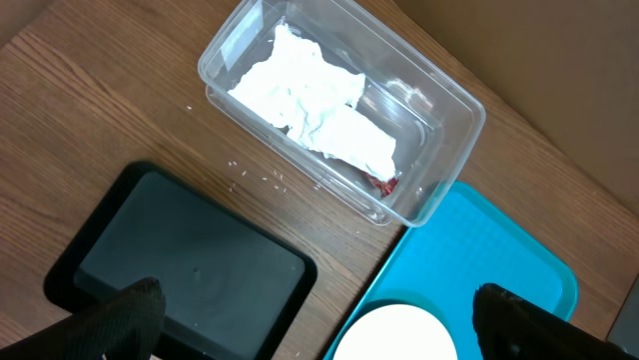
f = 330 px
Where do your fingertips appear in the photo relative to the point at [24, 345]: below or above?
Above
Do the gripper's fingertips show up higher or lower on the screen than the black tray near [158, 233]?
Lower
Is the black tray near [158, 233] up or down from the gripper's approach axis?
Down
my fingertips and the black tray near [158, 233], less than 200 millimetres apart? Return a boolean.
False
